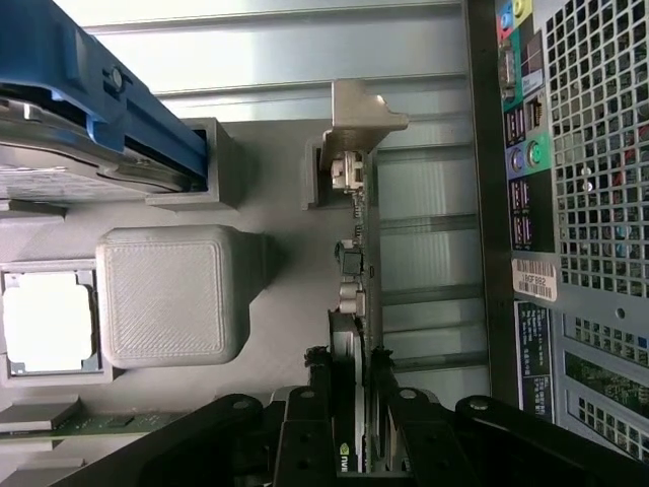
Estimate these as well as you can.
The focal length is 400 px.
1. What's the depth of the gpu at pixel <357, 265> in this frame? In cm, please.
14.9
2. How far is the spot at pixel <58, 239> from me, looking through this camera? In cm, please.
21.9
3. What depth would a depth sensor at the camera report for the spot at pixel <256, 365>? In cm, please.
22.3
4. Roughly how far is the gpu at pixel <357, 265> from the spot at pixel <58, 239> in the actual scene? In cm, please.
17.4
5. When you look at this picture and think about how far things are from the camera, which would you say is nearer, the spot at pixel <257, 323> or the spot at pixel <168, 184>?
spot at pixel <168, 184>
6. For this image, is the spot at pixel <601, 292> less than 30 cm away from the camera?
yes
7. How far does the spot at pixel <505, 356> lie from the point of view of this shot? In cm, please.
21.4
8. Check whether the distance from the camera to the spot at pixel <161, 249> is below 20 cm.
yes
